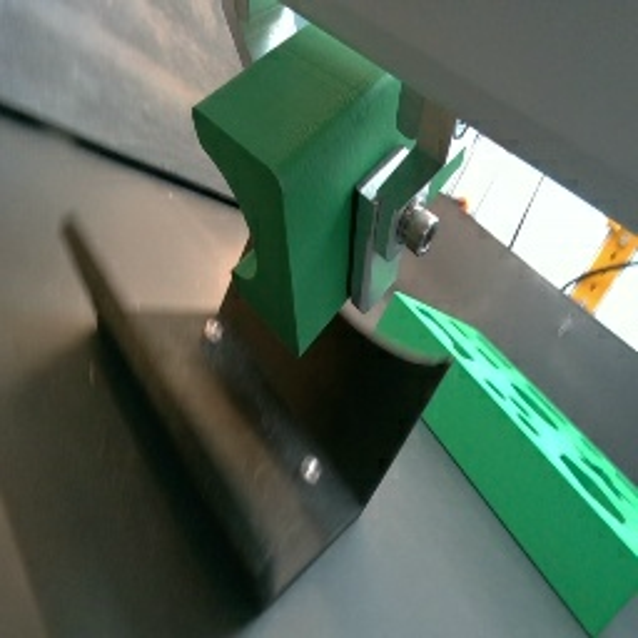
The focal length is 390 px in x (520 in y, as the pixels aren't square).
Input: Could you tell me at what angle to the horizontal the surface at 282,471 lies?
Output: 0°
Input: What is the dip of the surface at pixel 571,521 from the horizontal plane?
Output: 90°
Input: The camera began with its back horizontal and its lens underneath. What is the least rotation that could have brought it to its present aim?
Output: 73°
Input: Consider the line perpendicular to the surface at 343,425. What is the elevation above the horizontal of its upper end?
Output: 1°
